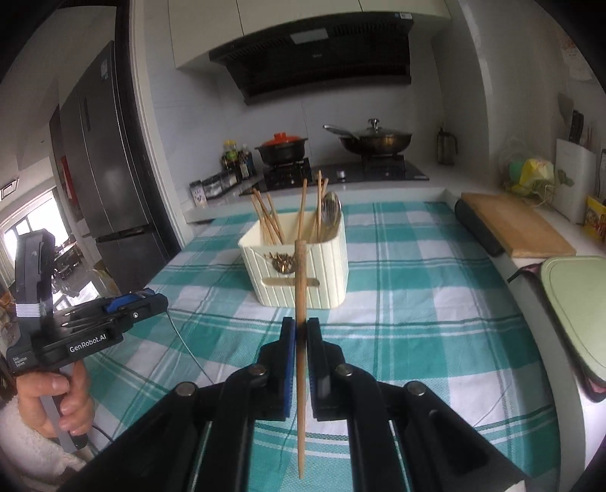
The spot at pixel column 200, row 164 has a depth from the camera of 1011 mm.
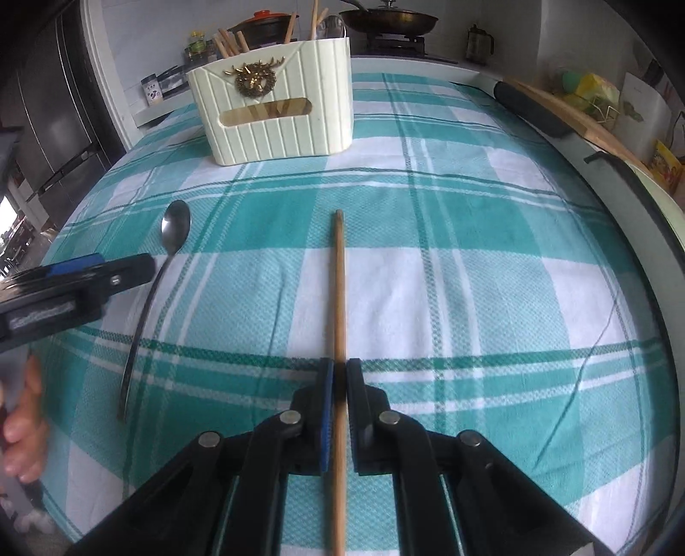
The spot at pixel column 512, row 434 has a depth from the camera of 99 mm.
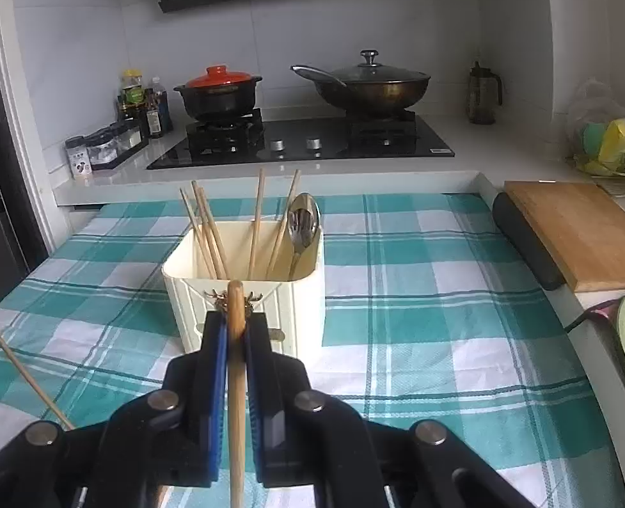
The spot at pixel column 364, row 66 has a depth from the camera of 945 mm.
